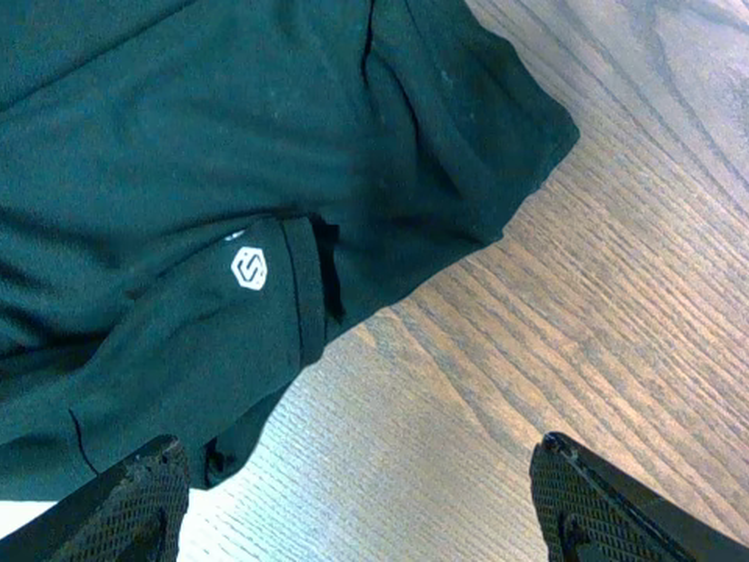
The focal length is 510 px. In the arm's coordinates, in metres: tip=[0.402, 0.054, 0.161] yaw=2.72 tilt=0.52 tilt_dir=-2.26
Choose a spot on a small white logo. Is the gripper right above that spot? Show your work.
Small white logo: pixel (250, 267)
Going straight down, the gripper lands at: (314, 365)
Error right in the picture ~ -0.029 m
Error up in the picture ~ 0.046 m
Picture right, in the arm's axes = (cos(yaw), sin(yaw)) = (cos(2.72), sin(2.72)) = (-0.912, 0.409)
Picture up, in the arm's axes = (-sin(yaw), cos(yaw)) = (-0.409, -0.912)
Move = error right * picture right + error up * picture up = -0.029 * (-0.912, 0.409) + 0.046 * (-0.409, -0.912) = (0.008, -0.054) m
Target = tip + move = (0.402, 0.054) + (0.008, -0.054) = (0.410, 0.000) m
Length of the move = sqrt(0.008**2 + (-0.054)**2) = 0.055 m
Lined up (within 0.02 m)? 0.055 >= 0.02, so no
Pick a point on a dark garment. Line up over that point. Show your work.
Dark garment: pixel (97, 133)
Going straight down, the gripper lands at: (314, 365)
Error right in the picture ~ -0.108 m
Error up in the picture ~ 0.113 m
Picture right, in the arm's axes = (cos(yaw), sin(yaw)) = (cos(2.72), sin(2.72)) = (-0.912, 0.409)
Picture up, in the arm's axes = (-sin(yaw), cos(yaw)) = (-0.409, -0.912)
Move = error right * picture right + error up * picture up = -0.108 * (-0.912, 0.409) + 0.113 * (-0.409, -0.912) = (0.052, -0.147) m
Target = tip + move = (0.402, 0.054) + (0.052, -0.147) = (0.454, -0.093) m
Length of the move = sqrt(0.052**2 + (-0.147)**2) = 0.156 m
Lined up before moving (within 0.02 m)? 0.156 >= 0.02, so no
